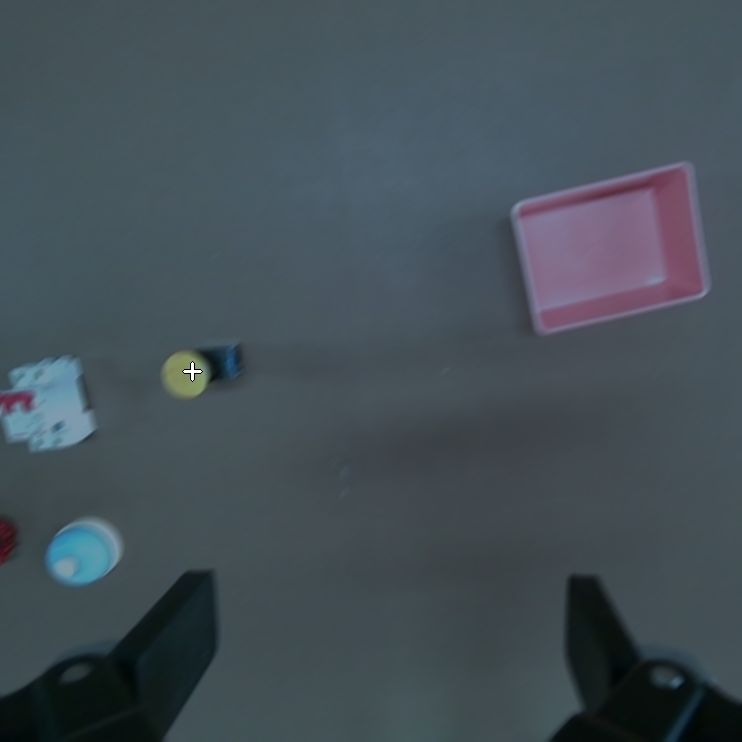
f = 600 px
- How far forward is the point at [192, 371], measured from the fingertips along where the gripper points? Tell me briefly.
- 338 mm along the approach axis.
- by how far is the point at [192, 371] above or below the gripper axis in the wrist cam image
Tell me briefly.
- 22 mm up.
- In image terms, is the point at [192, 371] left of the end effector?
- yes
